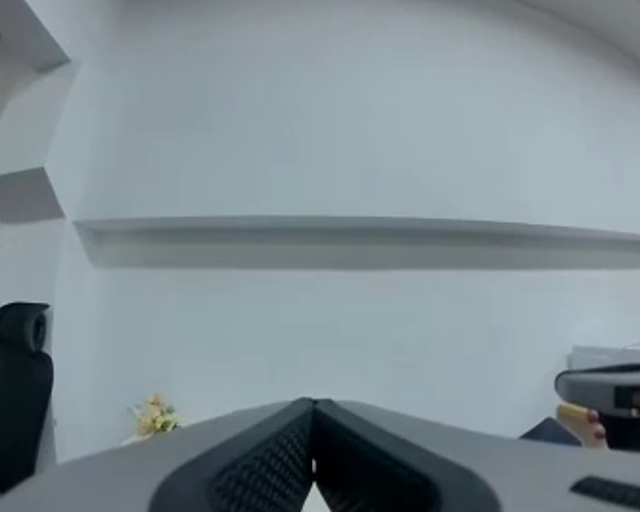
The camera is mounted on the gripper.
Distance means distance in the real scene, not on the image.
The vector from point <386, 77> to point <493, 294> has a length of 980mm.
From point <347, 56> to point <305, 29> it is 249mm.
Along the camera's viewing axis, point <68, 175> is 808mm out.
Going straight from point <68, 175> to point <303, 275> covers 944mm.
